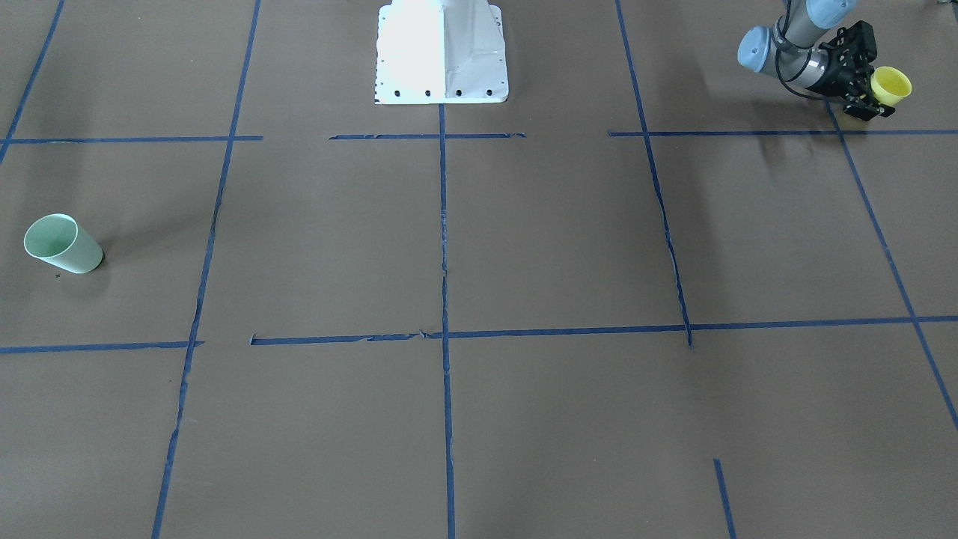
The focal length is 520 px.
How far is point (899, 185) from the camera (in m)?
1.008
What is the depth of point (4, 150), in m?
0.932
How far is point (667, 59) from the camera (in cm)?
111.4
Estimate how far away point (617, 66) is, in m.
1.092
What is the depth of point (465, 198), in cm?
94.4
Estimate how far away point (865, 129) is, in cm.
105.2
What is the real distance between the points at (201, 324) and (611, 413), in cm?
66.2
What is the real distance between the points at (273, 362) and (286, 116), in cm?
49.2
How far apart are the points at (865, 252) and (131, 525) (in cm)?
125.1
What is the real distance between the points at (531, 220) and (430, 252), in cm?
19.1
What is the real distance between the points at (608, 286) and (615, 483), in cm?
31.4
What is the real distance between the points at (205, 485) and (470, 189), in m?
0.627
